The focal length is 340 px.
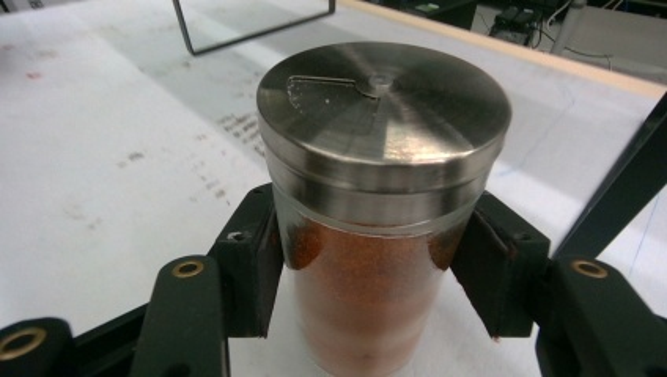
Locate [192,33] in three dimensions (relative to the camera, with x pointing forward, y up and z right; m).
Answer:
(0.392, 0.178, -0.162)

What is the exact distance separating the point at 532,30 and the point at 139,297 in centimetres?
164.7

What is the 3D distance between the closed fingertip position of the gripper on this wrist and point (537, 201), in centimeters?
14.0

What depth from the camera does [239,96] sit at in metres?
0.29

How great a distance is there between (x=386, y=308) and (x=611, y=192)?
10.6 centimetres

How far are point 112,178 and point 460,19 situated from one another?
1723mm

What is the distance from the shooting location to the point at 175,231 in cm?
18.3

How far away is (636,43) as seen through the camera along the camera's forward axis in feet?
3.95

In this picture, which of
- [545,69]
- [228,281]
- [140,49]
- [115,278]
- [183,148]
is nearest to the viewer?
[228,281]

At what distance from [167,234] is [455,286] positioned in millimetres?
148

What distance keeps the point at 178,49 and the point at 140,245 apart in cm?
26.2

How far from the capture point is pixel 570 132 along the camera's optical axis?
249 millimetres

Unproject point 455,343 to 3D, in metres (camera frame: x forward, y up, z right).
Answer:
(0.140, -0.064, 0.051)

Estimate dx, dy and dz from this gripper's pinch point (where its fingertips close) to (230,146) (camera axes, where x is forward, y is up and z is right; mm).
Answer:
(123, 35, -79)

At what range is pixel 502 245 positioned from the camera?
0.226 ft

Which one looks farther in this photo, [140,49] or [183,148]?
[140,49]

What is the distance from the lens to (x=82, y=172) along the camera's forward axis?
0.714 ft

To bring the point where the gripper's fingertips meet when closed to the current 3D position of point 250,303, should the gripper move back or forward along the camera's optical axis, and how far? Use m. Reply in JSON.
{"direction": "back", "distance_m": 0.046}

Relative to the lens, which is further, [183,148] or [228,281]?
[183,148]

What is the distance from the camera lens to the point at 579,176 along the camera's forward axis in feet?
0.70

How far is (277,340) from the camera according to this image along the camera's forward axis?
142 millimetres

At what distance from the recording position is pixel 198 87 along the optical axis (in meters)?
0.30

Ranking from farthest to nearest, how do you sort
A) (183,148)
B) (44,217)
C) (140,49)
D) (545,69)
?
(140,49) > (545,69) > (183,148) > (44,217)

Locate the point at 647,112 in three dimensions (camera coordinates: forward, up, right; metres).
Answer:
(0.268, 0.060, 0.248)

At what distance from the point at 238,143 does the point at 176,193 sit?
0.186 ft

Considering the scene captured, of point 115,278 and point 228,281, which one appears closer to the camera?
point 228,281

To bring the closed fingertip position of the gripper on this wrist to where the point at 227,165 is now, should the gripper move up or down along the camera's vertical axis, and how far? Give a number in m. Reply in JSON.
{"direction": "up", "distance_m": 0.021}
